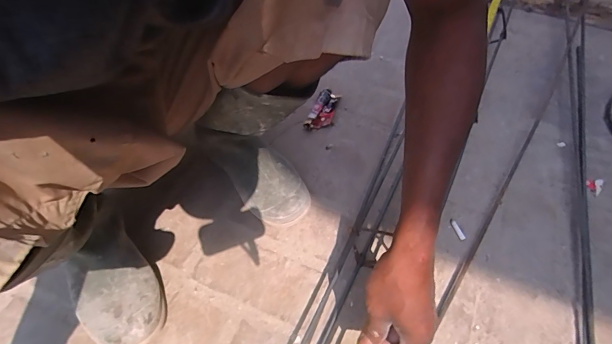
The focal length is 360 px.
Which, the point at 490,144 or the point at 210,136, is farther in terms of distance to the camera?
the point at 490,144

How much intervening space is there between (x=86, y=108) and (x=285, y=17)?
0.168m

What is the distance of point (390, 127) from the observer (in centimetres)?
71.1

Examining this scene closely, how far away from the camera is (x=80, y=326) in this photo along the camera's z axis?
48.7cm

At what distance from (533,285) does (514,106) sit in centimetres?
39.0

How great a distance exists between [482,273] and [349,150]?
30.0cm

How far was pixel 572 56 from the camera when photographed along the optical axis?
78.2cm

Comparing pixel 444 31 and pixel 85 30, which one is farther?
pixel 444 31

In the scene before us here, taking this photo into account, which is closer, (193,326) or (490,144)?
(193,326)

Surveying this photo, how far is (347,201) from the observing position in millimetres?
618

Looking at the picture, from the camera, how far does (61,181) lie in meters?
0.263

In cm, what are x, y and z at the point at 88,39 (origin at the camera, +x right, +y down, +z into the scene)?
(-11.9, -7.3, 19.7)

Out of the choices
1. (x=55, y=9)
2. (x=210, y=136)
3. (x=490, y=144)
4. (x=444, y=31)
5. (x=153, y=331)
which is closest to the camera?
(x=55, y=9)

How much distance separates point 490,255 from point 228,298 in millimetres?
407

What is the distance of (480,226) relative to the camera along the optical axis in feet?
1.910

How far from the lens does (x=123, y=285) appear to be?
0.481 m

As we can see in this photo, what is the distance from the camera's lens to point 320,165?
25.99 inches

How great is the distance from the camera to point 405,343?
0.348 metres

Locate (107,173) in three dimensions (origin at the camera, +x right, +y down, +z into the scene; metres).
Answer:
(-0.164, 0.001, 0.296)

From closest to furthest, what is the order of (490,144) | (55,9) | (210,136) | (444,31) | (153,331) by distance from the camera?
(55,9)
(444,31)
(153,331)
(210,136)
(490,144)

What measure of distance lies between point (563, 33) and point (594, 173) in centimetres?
36.8

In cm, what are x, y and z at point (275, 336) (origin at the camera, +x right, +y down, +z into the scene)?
(-4.2, 22.5, 49.1)

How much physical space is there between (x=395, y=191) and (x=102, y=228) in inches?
17.77
